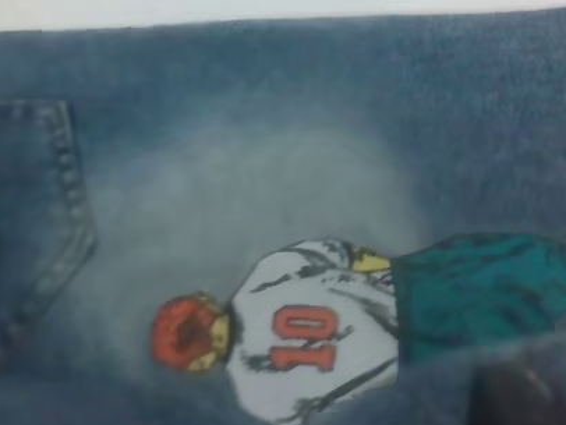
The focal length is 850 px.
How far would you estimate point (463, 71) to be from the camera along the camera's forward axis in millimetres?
313

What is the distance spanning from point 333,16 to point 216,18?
5.3 cm

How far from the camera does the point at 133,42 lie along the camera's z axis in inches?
14.43

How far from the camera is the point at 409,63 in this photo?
32.1 cm

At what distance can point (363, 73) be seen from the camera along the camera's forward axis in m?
0.325

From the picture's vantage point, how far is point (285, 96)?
0.330m

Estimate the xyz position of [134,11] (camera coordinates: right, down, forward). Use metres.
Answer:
(-0.067, -0.092, 0.381)

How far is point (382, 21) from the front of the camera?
1.088ft

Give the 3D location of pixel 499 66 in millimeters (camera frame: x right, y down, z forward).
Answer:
(76, -52, 309)

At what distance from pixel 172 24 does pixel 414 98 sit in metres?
0.117

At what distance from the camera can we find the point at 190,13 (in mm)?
369

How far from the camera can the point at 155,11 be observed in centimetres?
37.6

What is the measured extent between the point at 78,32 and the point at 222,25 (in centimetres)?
7.0

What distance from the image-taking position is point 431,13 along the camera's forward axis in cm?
32.6

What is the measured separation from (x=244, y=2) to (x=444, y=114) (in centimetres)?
10.5

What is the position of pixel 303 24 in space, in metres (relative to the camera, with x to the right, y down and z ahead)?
(0.008, -0.076, 0.344)
